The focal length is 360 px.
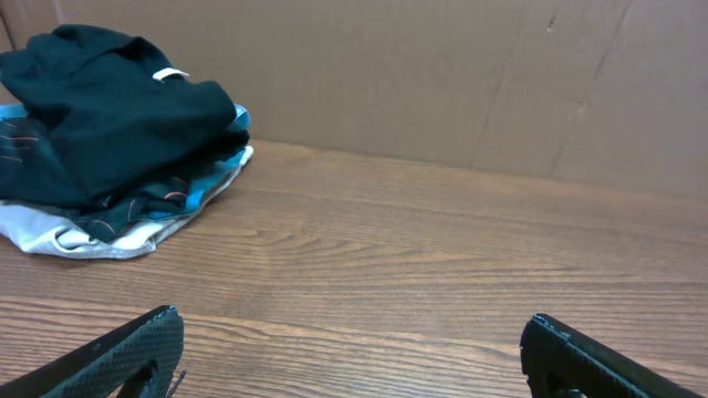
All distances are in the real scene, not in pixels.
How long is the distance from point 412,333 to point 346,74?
39.9cm

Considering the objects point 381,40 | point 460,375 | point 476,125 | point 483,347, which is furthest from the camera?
point 476,125

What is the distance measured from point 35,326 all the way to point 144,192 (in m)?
0.126

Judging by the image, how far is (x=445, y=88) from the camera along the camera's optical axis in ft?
1.839

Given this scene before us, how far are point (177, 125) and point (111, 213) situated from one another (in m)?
0.096

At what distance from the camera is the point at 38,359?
242mm

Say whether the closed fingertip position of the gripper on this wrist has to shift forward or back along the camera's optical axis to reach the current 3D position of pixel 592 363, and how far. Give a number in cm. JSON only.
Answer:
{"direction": "back", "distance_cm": 2.6}

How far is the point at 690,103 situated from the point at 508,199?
0.336 m

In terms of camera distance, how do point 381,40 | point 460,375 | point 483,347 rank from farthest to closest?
point 381,40 → point 483,347 → point 460,375

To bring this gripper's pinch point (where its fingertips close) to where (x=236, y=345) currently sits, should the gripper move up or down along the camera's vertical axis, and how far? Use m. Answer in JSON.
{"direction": "down", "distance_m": 0.077}

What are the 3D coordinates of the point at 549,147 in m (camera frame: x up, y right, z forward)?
(0.089, 0.330, 0.608)

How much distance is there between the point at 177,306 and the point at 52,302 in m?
0.094

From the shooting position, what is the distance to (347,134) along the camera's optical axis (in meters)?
0.604

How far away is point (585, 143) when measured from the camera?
0.603 metres

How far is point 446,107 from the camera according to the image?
57.7cm

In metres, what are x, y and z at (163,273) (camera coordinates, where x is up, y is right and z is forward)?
(-0.067, -0.174, 0.323)

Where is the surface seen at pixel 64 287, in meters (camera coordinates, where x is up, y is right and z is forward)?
(-0.073, -0.240, 0.294)

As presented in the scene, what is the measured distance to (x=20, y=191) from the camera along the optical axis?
1.004 ft

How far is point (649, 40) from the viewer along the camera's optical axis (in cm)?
51.9

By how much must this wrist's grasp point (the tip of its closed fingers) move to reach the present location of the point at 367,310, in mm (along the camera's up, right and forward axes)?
(-65, 12, 225)

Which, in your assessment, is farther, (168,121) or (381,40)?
(381,40)

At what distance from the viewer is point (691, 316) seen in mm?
371

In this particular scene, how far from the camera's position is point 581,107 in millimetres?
572

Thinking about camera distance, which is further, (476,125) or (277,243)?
(476,125)

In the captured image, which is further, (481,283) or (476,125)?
(476,125)

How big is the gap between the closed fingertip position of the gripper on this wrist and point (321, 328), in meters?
0.215

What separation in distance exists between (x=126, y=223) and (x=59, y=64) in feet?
0.648
